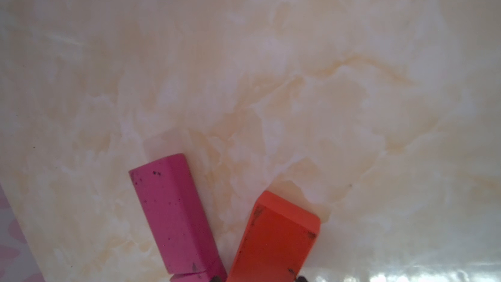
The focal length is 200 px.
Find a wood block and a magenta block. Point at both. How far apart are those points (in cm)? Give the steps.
Wood block: pixel (281, 232), depth ≈ 8.7 cm
Magenta block: pixel (163, 182), depth ≈ 10.3 cm
Gap in the image plane ≈ 6.1 cm
Depth gap = 10.3 - 8.7 = 1.6 cm
Straight-line distance = √(gap in the image plane² + depth gap²) = √(6.1² + 1.6²) = 6.3 cm
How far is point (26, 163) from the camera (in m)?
0.165
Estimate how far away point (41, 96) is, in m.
0.141
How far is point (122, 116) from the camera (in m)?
0.120
